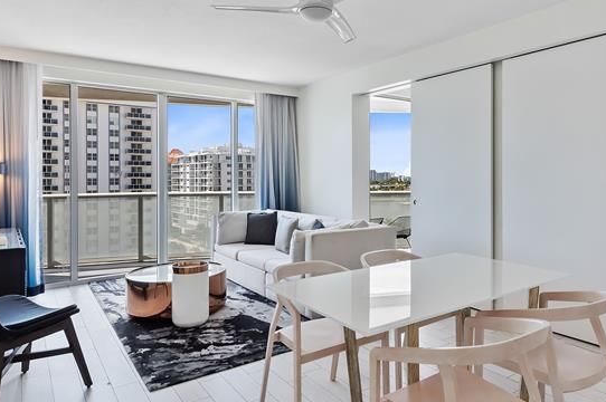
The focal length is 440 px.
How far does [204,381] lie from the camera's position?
277cm

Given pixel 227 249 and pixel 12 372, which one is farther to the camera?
pixel 227 249

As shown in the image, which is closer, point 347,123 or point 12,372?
point 12,372

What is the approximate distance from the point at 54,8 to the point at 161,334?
8.67ft

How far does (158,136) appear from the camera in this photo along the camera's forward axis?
5.85m

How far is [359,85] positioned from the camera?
520 centimetres

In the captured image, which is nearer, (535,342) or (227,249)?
(535,342)

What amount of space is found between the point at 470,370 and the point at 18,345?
7.45 ft

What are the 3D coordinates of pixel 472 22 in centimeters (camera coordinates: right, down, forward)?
(144, -152, 352)

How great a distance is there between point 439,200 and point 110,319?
10.4 feet

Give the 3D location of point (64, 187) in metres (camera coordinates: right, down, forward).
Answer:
(-2.78, -0.18, 5.49)

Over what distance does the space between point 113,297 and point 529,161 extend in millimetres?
4167

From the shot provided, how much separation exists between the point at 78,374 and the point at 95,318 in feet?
3.85

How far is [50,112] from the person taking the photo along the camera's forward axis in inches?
212

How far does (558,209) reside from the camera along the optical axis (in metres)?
3.23

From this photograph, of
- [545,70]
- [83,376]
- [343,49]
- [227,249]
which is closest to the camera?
[83,376]

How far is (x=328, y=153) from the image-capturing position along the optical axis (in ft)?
19.2

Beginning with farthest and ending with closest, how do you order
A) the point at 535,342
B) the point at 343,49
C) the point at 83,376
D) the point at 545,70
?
the point at 343,49, the point at 545,70, the point at 83,376, the point at 535,342

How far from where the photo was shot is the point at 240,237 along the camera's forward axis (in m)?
5.61

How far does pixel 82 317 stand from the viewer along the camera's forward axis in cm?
411

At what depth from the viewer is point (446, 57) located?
4035 mm

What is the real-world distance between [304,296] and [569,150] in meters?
2.45

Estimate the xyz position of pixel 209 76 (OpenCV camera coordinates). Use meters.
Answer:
(-1.18, -1.61, 5.71)
